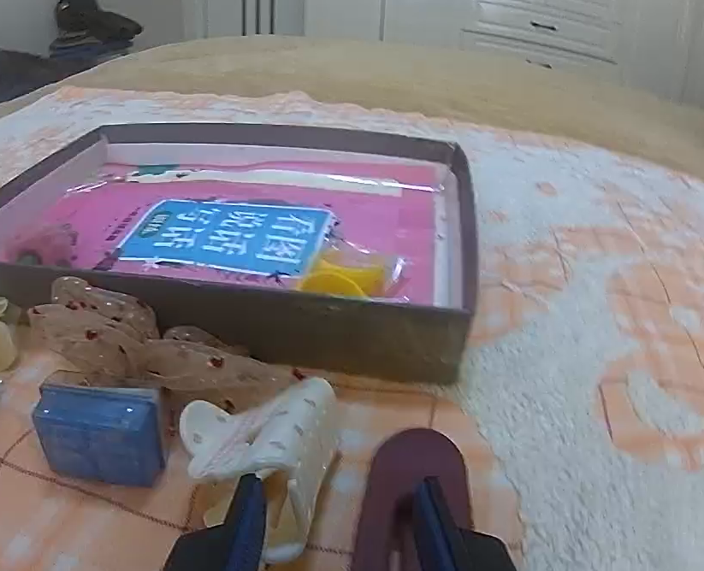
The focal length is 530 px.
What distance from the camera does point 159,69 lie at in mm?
922

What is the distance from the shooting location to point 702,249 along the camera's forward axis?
1.187ft

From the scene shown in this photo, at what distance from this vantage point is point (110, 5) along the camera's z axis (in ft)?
7.645

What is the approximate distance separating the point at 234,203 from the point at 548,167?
30.5 cm

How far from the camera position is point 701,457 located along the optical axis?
0.574 feet

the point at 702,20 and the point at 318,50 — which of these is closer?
the point at 318,50

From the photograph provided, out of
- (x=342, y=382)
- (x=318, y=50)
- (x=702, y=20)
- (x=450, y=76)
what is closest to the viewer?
(x=342, y=382)

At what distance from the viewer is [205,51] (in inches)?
47.84

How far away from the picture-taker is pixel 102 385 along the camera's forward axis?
16.3cm

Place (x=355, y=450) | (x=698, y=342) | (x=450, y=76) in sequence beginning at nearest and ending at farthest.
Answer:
(x=355, y=450), (x=698, y=342), (x=450, y=76)

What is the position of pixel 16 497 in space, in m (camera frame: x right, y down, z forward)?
(-0.117, 0.069, 0.144)

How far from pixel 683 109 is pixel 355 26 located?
170.7 centimetres

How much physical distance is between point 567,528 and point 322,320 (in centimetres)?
12.0

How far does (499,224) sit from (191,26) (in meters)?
3.464

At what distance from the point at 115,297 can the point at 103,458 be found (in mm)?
69

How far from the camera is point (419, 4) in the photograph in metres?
2.367

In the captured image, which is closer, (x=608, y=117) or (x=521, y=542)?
(x=521, y=542)

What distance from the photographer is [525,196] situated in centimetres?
39.6

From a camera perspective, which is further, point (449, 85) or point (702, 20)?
point (702, 20)

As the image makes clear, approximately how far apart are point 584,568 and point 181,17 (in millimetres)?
3690

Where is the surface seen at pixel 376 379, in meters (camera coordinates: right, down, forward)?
(0.010, 0.039, 0.218)

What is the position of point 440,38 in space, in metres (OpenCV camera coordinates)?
(0.443, -1.266, 2.433)

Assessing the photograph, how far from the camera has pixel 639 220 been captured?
38.6cm
